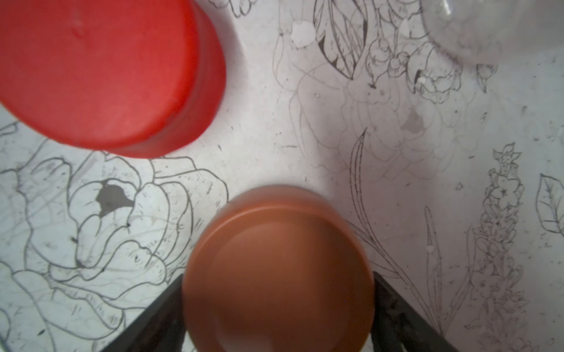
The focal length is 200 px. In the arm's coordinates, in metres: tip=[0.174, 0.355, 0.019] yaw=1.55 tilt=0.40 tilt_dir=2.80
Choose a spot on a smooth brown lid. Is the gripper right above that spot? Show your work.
Smooth brown lid: at (279, 271)
Where the gripper would land: (278, 285)
Offset right in the picture ≈ -0.001 m
Offset up in the picture ≈ 0.012 m
Picture right, in the arm's axes = (cos(yaw), sin(yaw)) = (cos(1.55), sin(1.55)) = (0.021, 1.000)
Picture up, in the arm's axes = (-sin(yaw), cos(yaw)) = (-1.000, 0.021)
Move = offset right * picture right + offset up * picture up = -0.001 * (0.021, 1.000) + 0.012 * (-1.000, 0.021) = (-0.012, -0.001) m
New position = tip + move = (0.174, 0.355) + (-0.012, -0.001) = (0.162, 0.354) m
Length of the move = sqrt((-0.012)^2 + (-0.001)^2) = 0.012 m
Lined up (within 0.02 m)? 0.012 < 0.02, so yes
